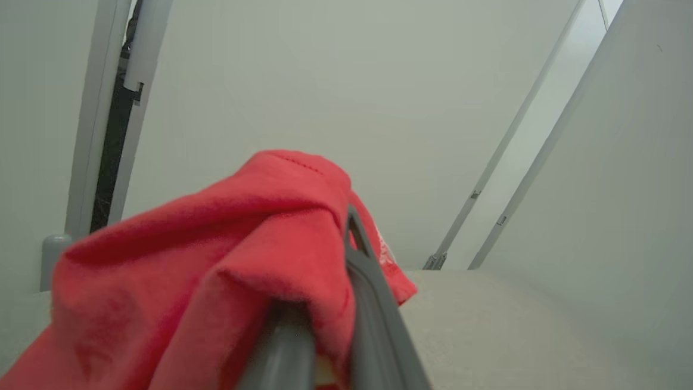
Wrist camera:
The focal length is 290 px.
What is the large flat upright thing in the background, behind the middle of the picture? It is a plain, pale wall panel.
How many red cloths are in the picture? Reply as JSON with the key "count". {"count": 1}
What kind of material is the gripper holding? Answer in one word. Fabric
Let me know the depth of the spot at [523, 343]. Around 0.433 meters.
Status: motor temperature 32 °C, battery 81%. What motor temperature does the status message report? The motor temperature is reported as 32 °C.
